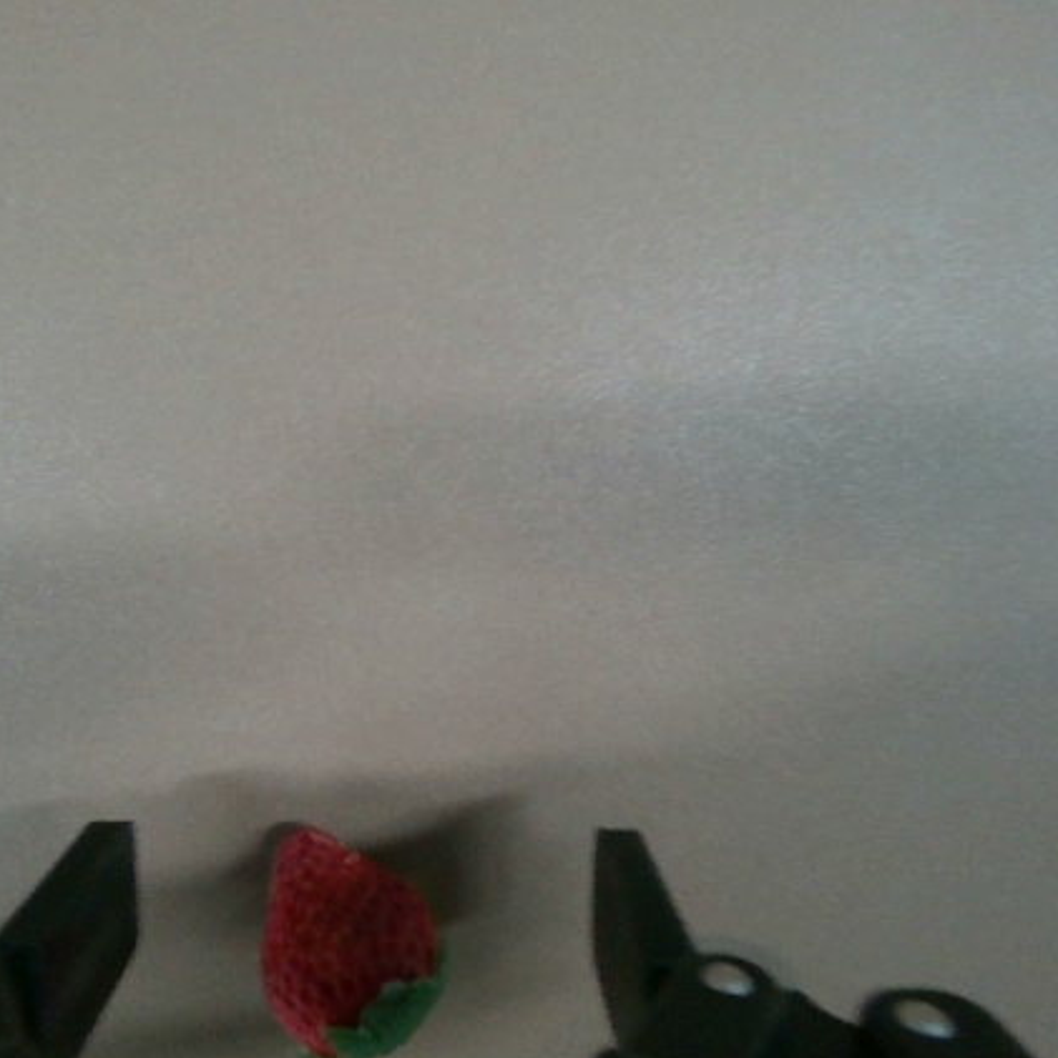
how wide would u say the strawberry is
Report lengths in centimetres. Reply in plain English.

About 2.9 centimeters across.

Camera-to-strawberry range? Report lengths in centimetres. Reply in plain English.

Around 14.7 centimeters.

